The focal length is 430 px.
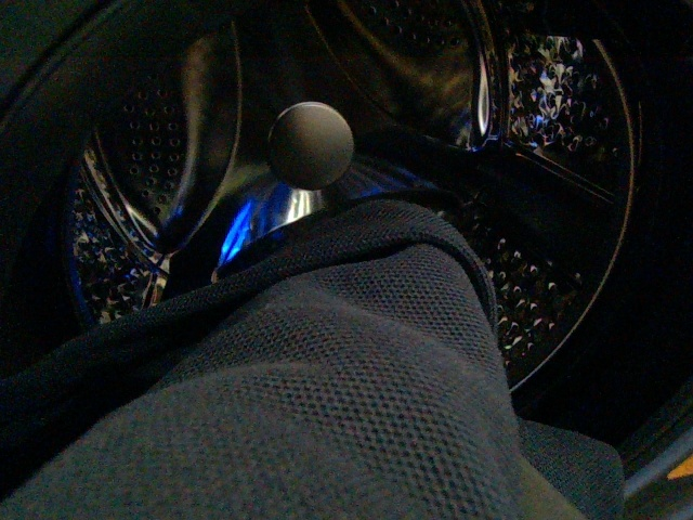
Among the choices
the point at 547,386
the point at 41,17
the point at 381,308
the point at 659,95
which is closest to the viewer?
the point at 381,308

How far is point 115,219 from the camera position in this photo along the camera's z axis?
51.9 cm

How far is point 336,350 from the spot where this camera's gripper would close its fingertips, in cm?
4.1

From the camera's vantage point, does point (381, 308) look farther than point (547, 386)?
No

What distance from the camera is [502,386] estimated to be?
0.226 feet

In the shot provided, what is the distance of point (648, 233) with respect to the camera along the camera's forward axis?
0.897ft

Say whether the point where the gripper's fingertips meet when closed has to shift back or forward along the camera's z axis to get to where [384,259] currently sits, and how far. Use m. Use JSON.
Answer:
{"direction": "back", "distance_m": 0.024}

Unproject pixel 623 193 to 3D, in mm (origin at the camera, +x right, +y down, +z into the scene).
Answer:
(187, -49, 289)

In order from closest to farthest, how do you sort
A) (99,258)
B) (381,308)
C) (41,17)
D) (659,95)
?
(381,308) < (41,17) < (659,95) < (99,258)

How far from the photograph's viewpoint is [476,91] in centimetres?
57.2

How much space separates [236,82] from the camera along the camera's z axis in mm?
524

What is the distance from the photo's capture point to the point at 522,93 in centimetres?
53.5

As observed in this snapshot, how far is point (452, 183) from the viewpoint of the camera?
0.621 metres

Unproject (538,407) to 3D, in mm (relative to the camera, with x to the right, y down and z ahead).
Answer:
(154, 113, 343)

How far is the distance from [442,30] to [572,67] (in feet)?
0.591

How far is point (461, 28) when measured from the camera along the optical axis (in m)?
0.554

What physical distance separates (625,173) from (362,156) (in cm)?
37.4

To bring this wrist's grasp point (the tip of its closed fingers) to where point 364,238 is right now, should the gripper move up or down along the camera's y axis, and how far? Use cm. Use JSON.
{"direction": "up", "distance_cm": 2.4}

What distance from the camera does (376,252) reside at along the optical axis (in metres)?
0.080

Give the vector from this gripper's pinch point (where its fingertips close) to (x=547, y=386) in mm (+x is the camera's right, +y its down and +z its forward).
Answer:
(150, 77, 240)

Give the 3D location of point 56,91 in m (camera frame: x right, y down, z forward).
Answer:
(-0.075, -0.045, 0.111)

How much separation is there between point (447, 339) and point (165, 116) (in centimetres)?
54.0

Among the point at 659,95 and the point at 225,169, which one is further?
the point at 225,169

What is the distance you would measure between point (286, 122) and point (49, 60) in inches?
18.09

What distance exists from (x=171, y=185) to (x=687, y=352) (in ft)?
1.756

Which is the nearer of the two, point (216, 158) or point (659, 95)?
point (659, 95)
